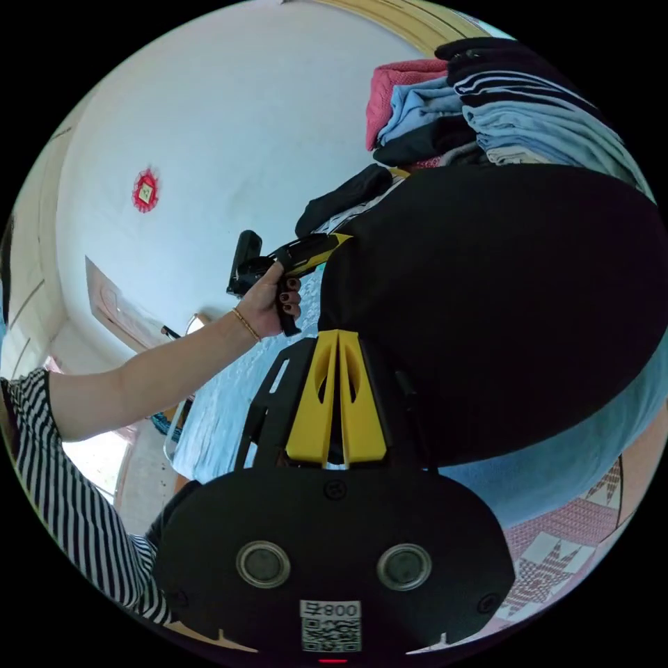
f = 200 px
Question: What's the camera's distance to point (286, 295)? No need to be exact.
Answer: Seen from the camera, point (286, 295) lies at a depth of 26 centimeters.

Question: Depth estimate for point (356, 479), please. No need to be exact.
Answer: From where the picture was taken, point (356, 479) is about 5 centimeters away.

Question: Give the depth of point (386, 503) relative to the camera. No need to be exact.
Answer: The depth at point (386, 503) is 4 centimeters.

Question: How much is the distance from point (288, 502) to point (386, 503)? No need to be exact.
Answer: A straight line from point (288, 502) to point (386, 503) would be 3 centimeters long.

